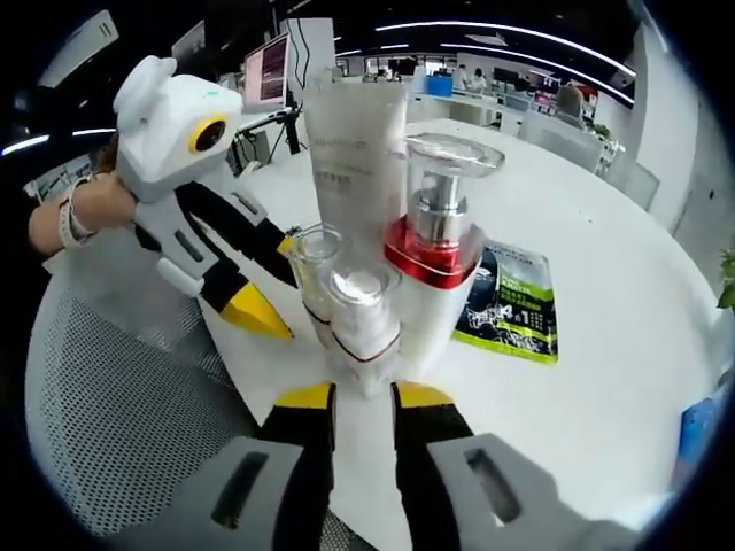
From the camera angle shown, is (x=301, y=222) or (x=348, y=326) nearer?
(x=348, y=326)

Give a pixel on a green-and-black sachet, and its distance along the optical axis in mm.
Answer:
(511, 304), 215 mm

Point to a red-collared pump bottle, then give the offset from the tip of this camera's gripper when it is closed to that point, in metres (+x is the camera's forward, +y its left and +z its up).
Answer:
(434, 270), offset (-0.040, -0.015, 0.057)

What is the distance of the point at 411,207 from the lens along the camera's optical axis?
88 millimetres

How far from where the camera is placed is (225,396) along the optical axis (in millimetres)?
172

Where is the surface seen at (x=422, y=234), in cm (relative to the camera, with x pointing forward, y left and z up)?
(8.9, -2.1, 1.5)

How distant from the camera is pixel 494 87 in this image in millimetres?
3325

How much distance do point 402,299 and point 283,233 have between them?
0.115 metres

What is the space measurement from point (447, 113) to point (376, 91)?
119.26 inches

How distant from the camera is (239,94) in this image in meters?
0.102

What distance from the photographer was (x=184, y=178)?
0.113 m

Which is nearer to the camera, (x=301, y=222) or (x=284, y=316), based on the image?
(x=284, y=316)

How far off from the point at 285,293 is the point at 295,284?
0.253 feet

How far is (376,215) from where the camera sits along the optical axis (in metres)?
0.102

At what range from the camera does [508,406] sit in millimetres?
149

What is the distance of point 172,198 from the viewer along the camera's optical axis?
11.1 cm

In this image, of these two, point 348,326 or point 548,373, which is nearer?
point 348,326

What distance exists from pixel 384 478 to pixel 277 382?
116mm

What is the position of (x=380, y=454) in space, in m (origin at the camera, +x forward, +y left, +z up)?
(0.138, -0.011, -0.128)
